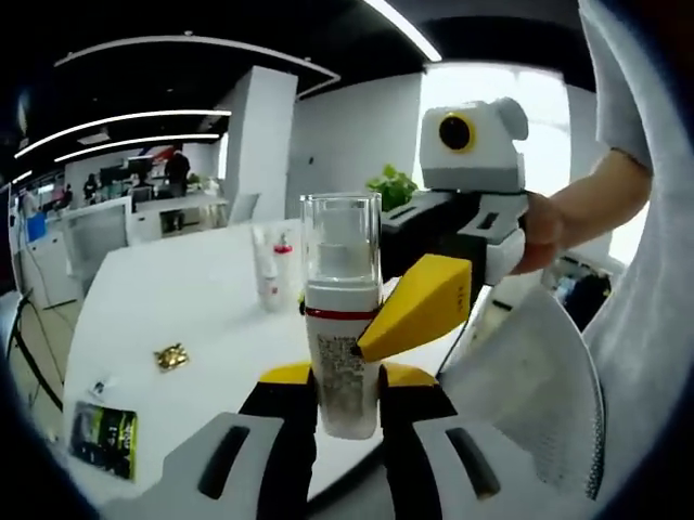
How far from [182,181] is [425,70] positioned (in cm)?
404.2

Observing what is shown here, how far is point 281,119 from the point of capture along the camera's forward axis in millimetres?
2559

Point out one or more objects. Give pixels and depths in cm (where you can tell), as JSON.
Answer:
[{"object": "white pump bottle", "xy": [343, 348], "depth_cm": 8.0}, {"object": "small gold wrapper", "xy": [170, 355], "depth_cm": 28.1}, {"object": "dark green packet", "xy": [105, 438]}]

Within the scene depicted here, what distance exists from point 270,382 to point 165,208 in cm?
263.0

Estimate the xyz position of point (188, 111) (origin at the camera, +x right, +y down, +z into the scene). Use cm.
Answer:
(-336.6, -307.6, 309.5)

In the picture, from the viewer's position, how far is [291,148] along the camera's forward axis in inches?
145.79

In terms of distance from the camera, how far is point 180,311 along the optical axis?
40.4 centimetres

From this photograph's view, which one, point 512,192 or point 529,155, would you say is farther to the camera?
point 529,155

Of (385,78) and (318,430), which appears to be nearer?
(318,430)

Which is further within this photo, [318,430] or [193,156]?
[193,156]

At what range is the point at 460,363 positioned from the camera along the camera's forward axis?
35.7 cm

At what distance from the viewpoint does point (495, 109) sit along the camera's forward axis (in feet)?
0.339

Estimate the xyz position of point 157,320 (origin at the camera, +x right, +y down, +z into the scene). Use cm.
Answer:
(-41.8, 13.1, 35.5)

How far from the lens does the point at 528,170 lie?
5.429 feet

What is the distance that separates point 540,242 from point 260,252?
450mm

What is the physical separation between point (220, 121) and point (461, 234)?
6.224 metres

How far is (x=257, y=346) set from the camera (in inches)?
14.34

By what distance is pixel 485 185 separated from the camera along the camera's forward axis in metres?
0.125
